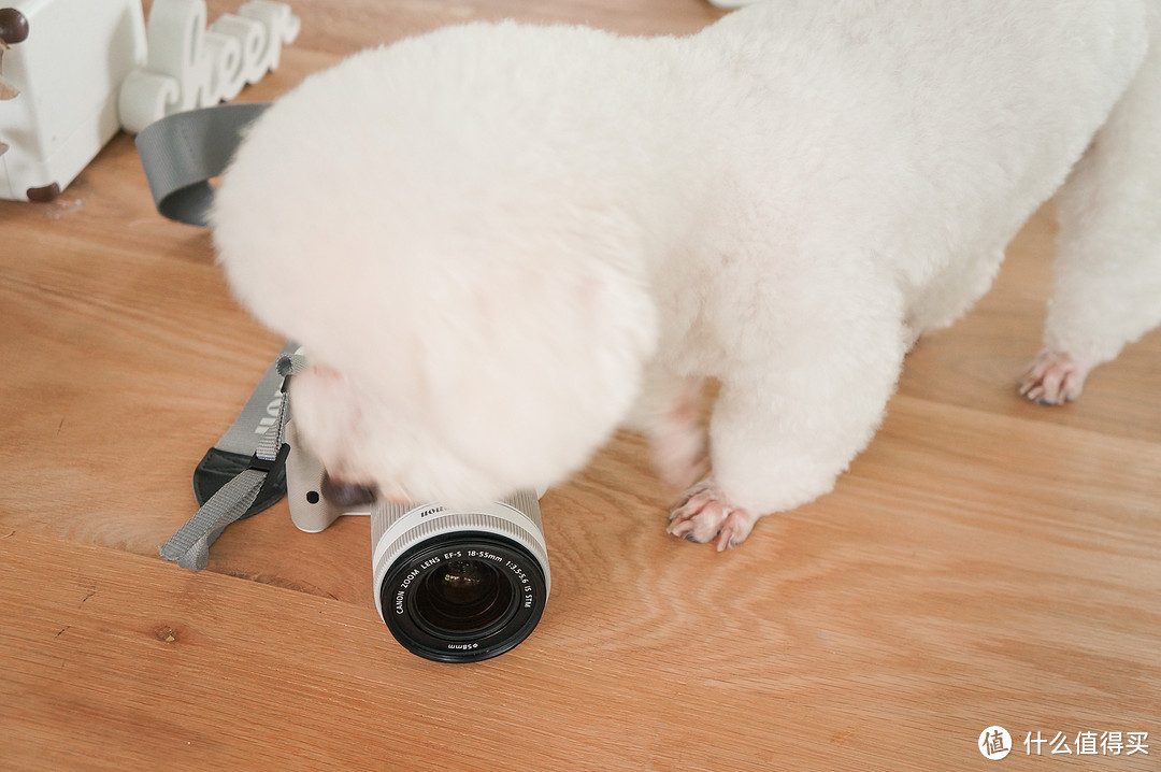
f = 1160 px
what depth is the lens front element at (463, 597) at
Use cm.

47.8

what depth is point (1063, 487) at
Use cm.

56.7

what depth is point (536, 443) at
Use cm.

34.7

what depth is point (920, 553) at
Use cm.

53.3

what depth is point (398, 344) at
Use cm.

33.7

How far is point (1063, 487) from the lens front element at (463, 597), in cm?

30.0

